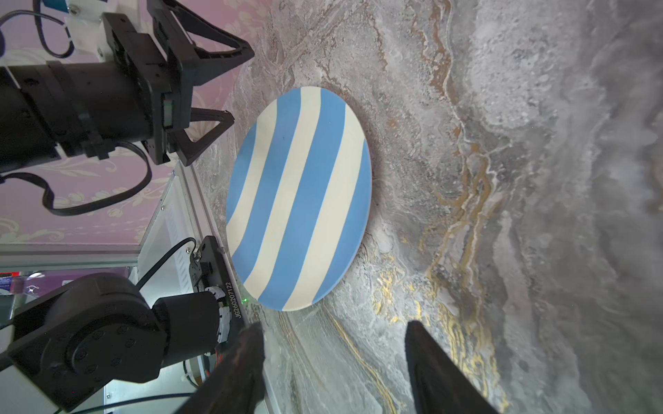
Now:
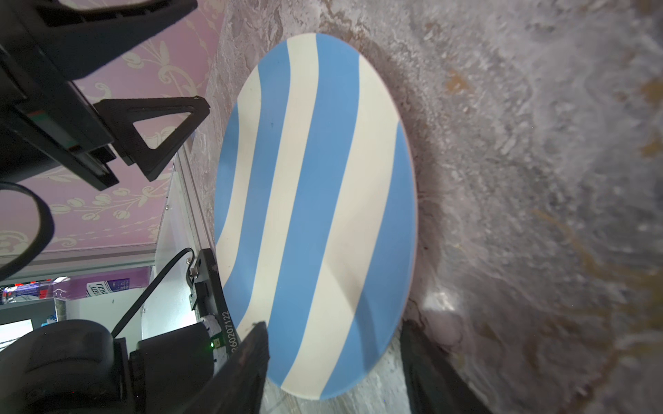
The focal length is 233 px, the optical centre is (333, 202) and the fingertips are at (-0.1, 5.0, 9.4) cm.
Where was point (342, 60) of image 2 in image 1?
[335, 105]
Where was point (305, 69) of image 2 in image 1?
[311, 107]
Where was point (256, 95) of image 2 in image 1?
[272, 118]
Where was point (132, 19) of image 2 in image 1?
[226, 59]
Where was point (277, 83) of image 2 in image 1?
[290, 113]
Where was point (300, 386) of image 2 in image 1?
[297, 303]
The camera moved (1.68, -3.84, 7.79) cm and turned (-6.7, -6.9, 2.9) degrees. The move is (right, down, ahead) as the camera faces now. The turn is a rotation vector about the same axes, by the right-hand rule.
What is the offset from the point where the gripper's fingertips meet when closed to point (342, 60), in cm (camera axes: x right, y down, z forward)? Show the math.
Same point in image 1: (335, 105)
Lens distortion: small
Corrected for the turn = (335, 105) rotated by (6.7, 6.9, -2.9) degrees = (358, 70)
Shift in x = 358 - 342 = 16 px
Pixels from centre = 358 - 333 = 25 px
Depth = (focal length * move right - pixels from centre * move ahead) / shift = (233 * 1.68 - 25 * 7.79) / 16 = (391.44 - 194.75) / 16 = 196.69 / 16 = 12.3 cm
Right of the camera: about 0.5 cm
Down from the camera: about -7.1 cm
Offset = (right, down, depth) - fingertips = (0.5, -7.1, 12.3) - (-0.1, 5.0, 9.4) = (0.6, -12.1, 2.9) cm
Is that point where the fingertips would close? no
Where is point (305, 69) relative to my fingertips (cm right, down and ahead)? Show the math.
Same point in image 1: (311, 107)
Lens distortion: small
Corrected for the turn = (311, 107) rotated by (6.7, 6.9, -2.9) degrees = (333, 75)
Shift in x = 333 - 305 = 28 px
Pixels from centre = 333 - 333 = 0 px
Depth = (focal length * move right - pixels from centre * move ahead) / shift = (233 * 1.68 - 0 * 7.79) / 28 = (391.44 - 0) / 28 = 391.44 / 28 = 14.0 cm
Right of the camera: about -1.7 cm
Down from the camera: about -7.5 cm
Offset = (right, down, depth) - fingertips = (-1.7, -7.5, 14.0) - (-0.1, 5.0, 9.4) = (-1.6, -12.5, 4.6) cm
Is that point where the fingertips would close? no
